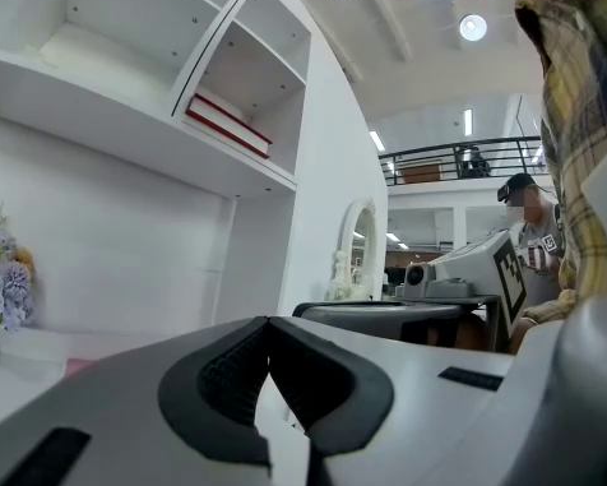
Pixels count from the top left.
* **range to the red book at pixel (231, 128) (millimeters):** 268
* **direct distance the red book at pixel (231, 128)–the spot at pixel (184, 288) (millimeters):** 418
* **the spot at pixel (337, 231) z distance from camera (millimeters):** 1122
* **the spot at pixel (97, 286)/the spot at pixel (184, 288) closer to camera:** spot at pixel (97, 286)
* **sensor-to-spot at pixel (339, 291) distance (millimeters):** 944
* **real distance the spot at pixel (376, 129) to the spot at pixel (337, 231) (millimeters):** 5681
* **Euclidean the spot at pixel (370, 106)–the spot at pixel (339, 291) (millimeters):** 5549
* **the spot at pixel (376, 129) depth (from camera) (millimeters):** 5231
